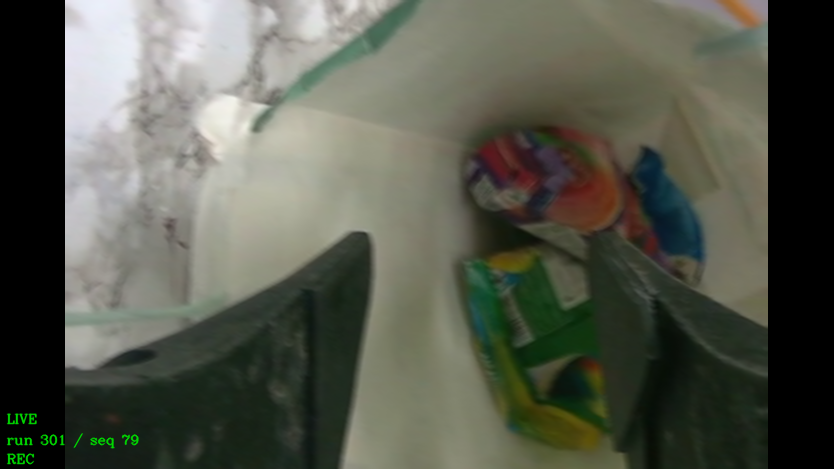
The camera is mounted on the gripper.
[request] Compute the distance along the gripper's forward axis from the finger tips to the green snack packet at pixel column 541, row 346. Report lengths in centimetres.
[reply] Only counting the approach direction, the green snack packet at pixel column 541, row 346 is forward of the fingertip plane by 4.2 centimetres.
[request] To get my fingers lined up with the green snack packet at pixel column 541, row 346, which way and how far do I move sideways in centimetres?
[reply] The side offset from the fingertips to the green snack packet at pixel column 541, row 346 works out to 2.6 centimetres right.
